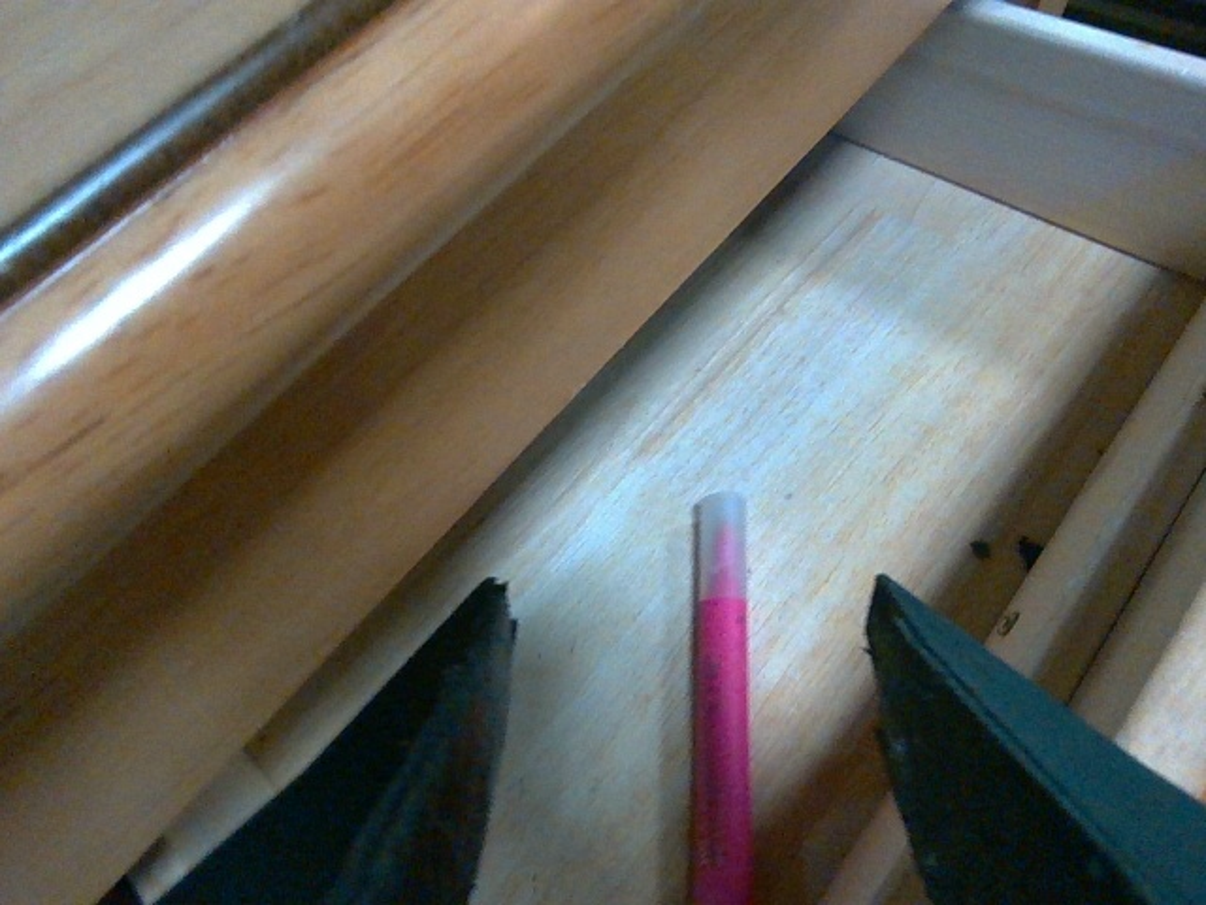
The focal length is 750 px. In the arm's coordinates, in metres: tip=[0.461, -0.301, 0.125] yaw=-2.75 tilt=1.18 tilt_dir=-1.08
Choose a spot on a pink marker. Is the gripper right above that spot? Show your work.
Pink marker: pixel (720, 717)
Going straight down, the gripper lands at: (735, 813)
Error right in the picture ≈ -0.001 m
Error up in the picture ≈ 0.025 m
Picture right, in the arm's axes = (cos(yaw), sin(yaw)) = (cos(-2.75), sin(-2.75)) = (-0.924, -0.382)
Picture up, in the arm's axes = (-sin(yaw), cos(yaw)) = (0.382, -0.924)
Move = error right × picture right + error up × picture up = -0.001 × (-0.924, -0.382) + 0.025 × (0.382, -0.924) = (0.010, -0.023) m
Goal = tip + move = (0.461, -0.301) + (0.010, -0.023) = (0.471, -0.324) m
Distance to move = √(0.010² + (-0.023)²) = 0.025 m
Lined up (within 0.02 m)? 0.025 ≥ 0.02, so no
